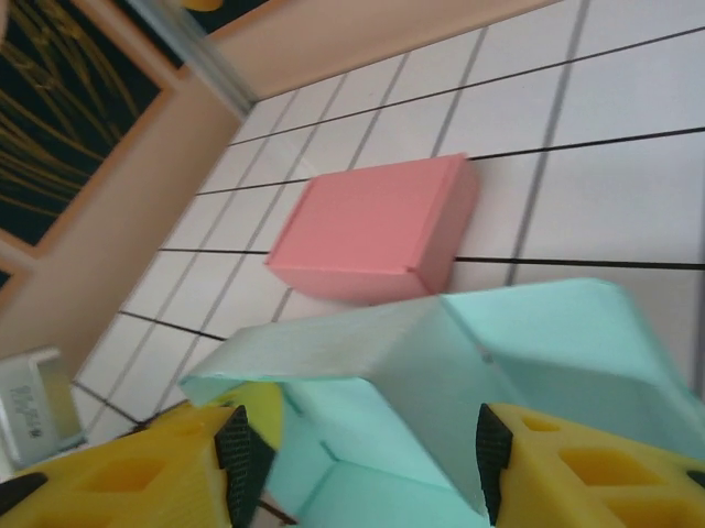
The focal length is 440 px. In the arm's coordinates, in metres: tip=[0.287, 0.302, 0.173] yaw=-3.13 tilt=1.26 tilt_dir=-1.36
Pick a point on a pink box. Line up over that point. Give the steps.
Pink box: pixel (370, 235)
Spot straight below the gripper: below the image
Gap right in the image ≈ -0.057 m
Gap up in the image ≈ 0.191 m
Image right, in the arm's axes = (cos(yaw), sin(yaw)) = (cos(-3.13), sin(-3.13)) = (-1.000, -0.012)
Image up, in the arm's axes = (-sin(yaw), cos(yaw)) = (0.012, -1.000)
Move = gap right × image right + gap up × image up = -0.057 × (-1.000, -0.012) + 0.191 × (0.012, -1.000) = (0.059, -0.190) m
Goal = tip + move = (0.287, 0.302) + (0.059, -0.190) = (0.346, 0.112) m
Length of the move = √(0.059² + (-0.190)²) = 0.199 m
Lined up to begin with (within 0.02 m)? 0.199 ≥ 0.02, so no
